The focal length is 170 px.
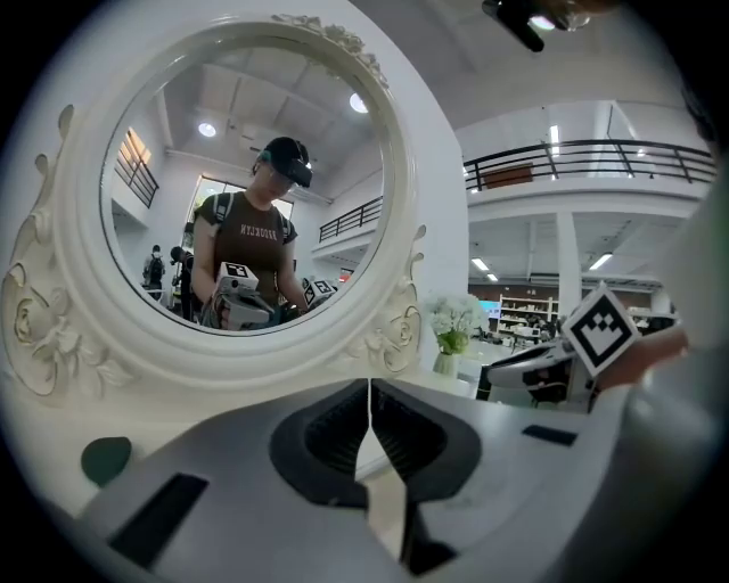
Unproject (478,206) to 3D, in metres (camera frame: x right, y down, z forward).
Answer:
(1.811, -1.399, 2.324)

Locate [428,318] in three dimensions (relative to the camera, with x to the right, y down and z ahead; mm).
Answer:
(137, 57, 368)

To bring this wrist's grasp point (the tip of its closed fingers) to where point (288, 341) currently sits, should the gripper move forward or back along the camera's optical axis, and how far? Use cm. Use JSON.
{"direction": "forward", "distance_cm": 6.6}

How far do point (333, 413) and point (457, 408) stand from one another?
55 mm

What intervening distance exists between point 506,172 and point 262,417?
12.678 feet

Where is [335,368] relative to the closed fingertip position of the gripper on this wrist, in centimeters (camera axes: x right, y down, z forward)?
(-5.3, 5.5, 12.1)

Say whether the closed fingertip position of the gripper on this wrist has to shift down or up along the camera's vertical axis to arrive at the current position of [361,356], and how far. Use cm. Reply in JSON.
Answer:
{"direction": "down", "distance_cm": 4.9}

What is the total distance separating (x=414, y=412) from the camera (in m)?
0.07

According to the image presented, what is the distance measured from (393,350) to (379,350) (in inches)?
0.94

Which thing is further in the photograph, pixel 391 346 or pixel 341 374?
pixel 391 346

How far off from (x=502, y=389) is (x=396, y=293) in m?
0.23

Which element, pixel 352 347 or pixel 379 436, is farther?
pixel 352 347

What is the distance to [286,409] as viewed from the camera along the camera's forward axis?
0.06m

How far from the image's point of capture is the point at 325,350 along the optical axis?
20.4 centimetres

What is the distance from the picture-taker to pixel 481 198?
7.362 ft

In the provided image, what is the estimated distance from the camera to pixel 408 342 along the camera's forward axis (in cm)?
30.5

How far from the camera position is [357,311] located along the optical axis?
9.22 inches

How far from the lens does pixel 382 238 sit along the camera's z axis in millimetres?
307

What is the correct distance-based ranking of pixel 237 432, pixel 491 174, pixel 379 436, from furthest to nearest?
pixel 491 174, pixel 379 436, pixel 237 432

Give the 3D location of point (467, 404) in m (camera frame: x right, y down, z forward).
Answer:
(0.045, 0.050, 0.062)

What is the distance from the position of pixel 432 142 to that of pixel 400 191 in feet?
1.26

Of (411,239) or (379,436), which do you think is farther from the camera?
(411,239)

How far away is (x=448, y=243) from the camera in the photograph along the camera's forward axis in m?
0.54

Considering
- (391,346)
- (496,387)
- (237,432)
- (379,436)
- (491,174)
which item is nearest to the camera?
(237,432)

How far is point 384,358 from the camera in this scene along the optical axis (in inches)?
11.47

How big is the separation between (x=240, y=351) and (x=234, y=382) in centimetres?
3.3

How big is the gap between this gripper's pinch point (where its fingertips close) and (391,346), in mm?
182
